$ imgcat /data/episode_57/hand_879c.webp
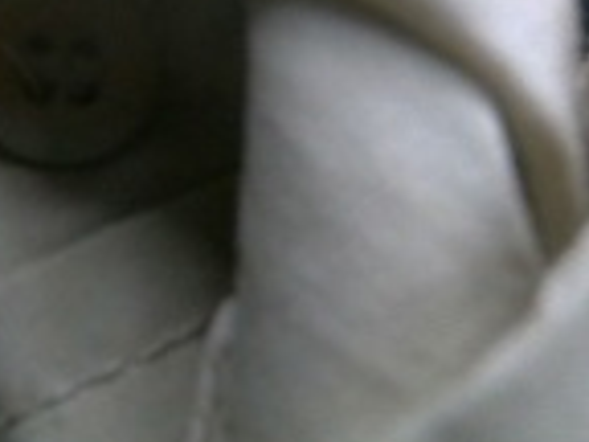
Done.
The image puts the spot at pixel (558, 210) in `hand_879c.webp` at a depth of 6.6 centimeters.
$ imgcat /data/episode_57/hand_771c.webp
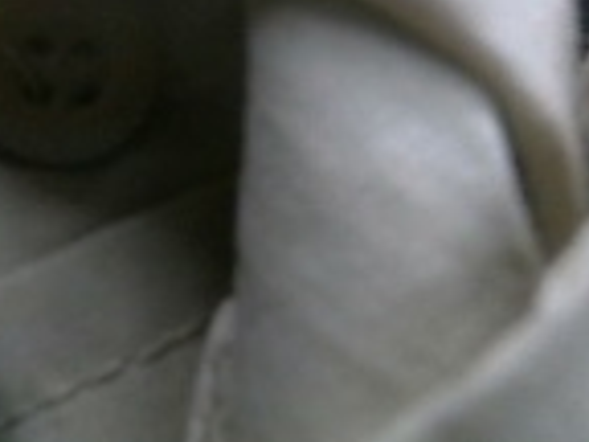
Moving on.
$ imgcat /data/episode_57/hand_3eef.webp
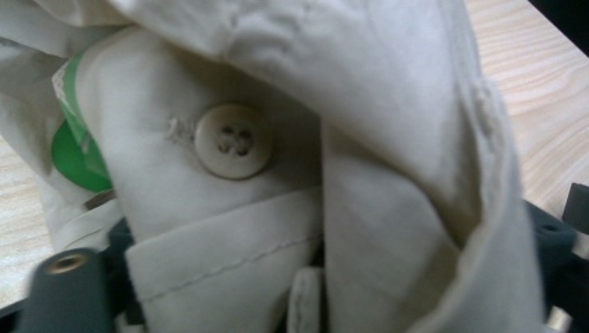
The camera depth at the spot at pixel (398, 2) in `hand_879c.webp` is 6.2 centimeters.
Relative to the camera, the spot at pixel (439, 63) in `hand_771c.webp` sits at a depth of 6.3 centimeters.
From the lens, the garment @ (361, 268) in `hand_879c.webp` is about 6.1 centimeters away.
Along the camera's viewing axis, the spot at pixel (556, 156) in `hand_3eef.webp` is 19.9 centimeters out.
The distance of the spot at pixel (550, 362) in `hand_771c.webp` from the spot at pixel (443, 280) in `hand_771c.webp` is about 0.8 centimeters.
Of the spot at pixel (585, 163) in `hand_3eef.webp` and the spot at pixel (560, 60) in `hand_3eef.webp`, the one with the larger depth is the spot at pixel (560, 60) in `hand_3eef.webp`.
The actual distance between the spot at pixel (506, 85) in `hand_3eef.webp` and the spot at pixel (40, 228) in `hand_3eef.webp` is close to 28.0 centimeters.
